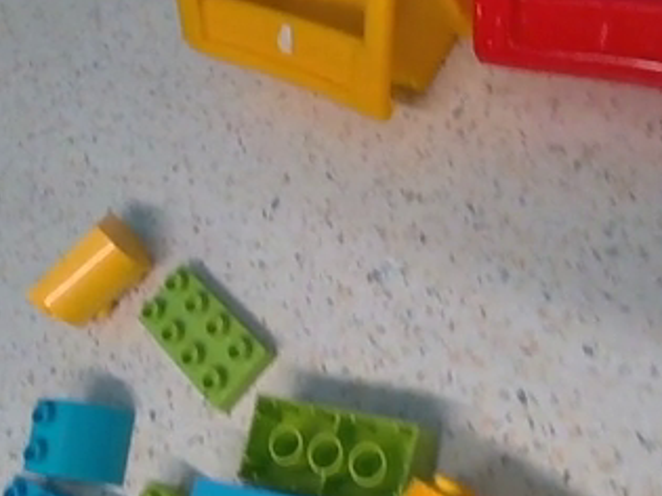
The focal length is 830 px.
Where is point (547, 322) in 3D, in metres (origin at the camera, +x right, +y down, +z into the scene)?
(0.074, 0.026, 0.288)

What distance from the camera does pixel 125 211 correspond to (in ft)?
1.308

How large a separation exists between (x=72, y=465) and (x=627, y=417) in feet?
0.692

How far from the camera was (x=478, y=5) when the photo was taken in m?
0.292

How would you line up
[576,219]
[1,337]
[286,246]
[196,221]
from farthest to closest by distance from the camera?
[1,337]
[196,221]
[286,246]
[576,219]

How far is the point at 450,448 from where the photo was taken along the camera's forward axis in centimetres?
28.6

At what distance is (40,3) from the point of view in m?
0.495

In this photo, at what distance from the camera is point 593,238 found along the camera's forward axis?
0.959ft

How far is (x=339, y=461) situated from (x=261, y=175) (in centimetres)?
14.2

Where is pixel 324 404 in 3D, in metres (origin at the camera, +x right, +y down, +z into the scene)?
(-0.003, 0.060, 0.312)

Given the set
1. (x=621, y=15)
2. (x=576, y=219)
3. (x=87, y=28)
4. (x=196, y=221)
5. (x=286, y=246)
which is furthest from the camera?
(x=87, y=28)

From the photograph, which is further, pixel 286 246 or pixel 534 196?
pixel 286 246

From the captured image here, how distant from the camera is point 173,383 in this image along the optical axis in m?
0.347

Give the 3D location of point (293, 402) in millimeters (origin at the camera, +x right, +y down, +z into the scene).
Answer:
(-14, 55, 293)

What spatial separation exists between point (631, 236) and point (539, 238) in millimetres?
31

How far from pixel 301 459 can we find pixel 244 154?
0.495 ft

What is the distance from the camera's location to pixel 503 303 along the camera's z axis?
0.976ft

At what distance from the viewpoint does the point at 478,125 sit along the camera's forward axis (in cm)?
32.9

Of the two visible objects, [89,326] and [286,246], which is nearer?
[286,246]

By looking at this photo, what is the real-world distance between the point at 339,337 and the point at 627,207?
11.3 cm

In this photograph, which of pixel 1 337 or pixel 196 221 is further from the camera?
pixel 1 337

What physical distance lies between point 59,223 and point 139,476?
14.6cm

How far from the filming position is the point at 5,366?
1.299 ft
